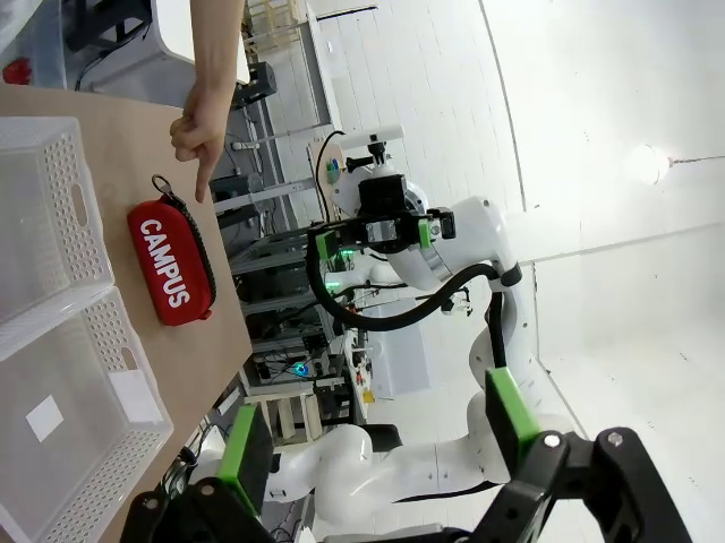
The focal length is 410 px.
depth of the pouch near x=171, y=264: 2 feet
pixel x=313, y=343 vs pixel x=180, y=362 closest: pixel x=180, y=362
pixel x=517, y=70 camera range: 12 feet
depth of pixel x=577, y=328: 14 feet
